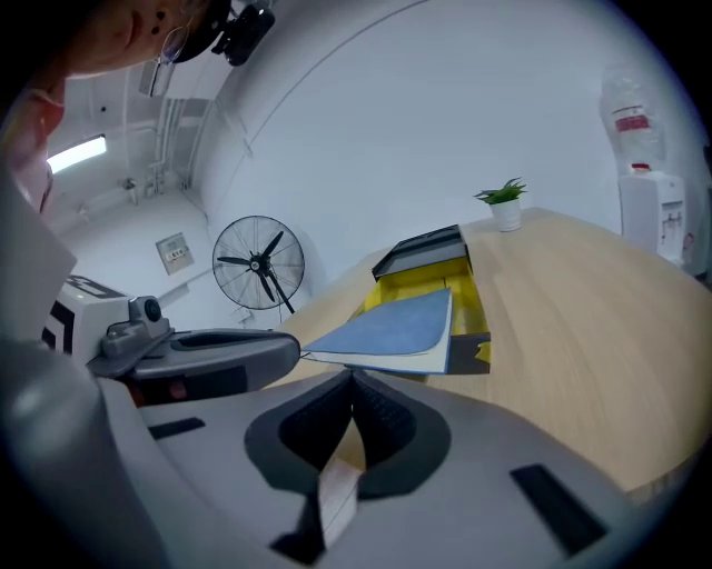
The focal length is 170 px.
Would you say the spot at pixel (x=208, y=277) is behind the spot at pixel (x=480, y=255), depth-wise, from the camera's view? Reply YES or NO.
YES

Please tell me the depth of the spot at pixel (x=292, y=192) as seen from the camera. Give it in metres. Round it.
1.13 metres

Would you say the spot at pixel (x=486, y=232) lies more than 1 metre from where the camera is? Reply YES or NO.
NO

